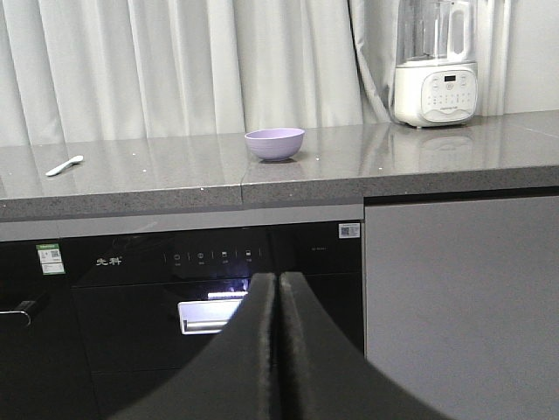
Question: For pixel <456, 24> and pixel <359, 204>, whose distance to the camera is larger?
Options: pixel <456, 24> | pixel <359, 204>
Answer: pixel <456, 24>

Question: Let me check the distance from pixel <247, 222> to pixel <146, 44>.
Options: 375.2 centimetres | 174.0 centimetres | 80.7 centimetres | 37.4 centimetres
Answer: 80.7 centimetres

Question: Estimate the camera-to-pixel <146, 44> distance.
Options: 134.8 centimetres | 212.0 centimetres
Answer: 134.8 centimetres

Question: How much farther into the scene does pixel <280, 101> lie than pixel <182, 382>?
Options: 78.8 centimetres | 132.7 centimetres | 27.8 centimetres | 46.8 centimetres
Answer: 132.7 centimetres

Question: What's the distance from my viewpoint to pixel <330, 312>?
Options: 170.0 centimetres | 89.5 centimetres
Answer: 89.5 centimetres

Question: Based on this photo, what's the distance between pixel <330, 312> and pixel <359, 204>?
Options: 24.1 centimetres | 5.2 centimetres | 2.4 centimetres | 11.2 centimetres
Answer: 24.1 centimetres

